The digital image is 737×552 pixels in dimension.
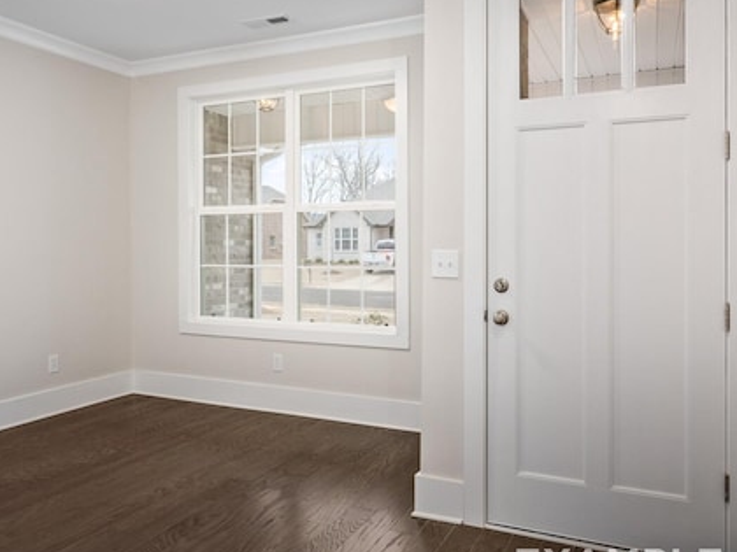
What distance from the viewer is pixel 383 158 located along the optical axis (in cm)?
433

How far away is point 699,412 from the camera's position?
2393 mm

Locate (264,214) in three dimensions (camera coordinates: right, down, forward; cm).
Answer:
(-81, -48, 476)

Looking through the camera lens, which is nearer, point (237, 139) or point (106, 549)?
point (106, 549)

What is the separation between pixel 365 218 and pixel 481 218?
5.82 ft

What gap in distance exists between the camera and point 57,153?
176 inches

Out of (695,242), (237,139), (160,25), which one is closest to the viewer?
(695,242)

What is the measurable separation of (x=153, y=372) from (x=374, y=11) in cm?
328

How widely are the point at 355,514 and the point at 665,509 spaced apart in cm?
129

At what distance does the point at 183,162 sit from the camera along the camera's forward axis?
16.0 feet

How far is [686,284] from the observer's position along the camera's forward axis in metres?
2.40

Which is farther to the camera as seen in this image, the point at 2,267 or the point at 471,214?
the point at 2,267

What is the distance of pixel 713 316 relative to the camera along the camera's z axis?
2.37 metres

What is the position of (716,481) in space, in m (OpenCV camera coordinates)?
(1.30, 0.77, 2.38)

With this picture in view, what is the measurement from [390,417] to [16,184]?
3009 mm

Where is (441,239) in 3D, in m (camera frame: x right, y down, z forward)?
(0.33, -0.17, 2.80)

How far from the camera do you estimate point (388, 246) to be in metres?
4.34

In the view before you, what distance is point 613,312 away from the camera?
8.25ft

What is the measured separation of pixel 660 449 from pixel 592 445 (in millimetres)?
250

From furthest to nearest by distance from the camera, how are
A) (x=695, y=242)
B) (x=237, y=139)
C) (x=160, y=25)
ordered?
(x=237, y=139)
(x=160, y=25)
(x=695, y=242)

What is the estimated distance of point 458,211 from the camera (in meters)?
2.75

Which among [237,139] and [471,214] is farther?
[237,139]

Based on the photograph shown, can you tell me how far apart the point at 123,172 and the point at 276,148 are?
4.49ft
